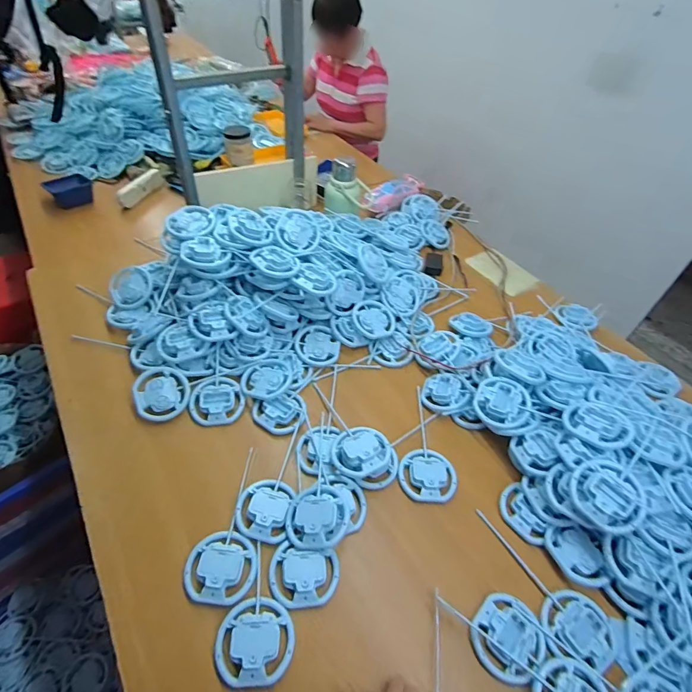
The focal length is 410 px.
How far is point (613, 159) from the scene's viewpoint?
81.94 inches

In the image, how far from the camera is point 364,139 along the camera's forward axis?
205.9 cm

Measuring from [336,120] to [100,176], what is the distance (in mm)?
1114

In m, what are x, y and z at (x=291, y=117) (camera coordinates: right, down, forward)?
(-0.160, -0.673, 1.200)

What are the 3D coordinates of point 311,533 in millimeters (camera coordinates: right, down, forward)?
(-54, 291, 632)

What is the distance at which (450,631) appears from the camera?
59.3 centimetres

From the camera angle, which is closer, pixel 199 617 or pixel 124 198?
pixel 199 617

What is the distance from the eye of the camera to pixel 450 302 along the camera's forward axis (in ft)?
3.689

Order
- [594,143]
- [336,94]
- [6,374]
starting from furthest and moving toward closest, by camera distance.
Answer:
[594,143] > [336,94] > [6,374]

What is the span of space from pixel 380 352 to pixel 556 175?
2103 mm

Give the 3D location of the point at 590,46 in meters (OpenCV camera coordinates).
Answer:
(1.191, -1.463, 1.988)

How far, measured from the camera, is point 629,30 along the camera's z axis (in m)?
1.792

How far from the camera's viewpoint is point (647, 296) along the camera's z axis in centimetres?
202.6

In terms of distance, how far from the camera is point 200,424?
0.803 m

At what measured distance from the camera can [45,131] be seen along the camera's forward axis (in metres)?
1.619

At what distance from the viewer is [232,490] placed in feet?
2.388

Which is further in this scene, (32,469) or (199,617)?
(32,469)

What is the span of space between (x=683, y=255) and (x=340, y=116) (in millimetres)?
1719

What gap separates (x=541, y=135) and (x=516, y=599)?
2.545 metres

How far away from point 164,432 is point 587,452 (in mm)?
757

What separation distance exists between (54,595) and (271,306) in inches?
46.42

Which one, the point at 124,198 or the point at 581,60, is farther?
the point at 581,60

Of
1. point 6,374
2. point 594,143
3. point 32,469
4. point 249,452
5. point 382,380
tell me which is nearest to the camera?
point 249,452
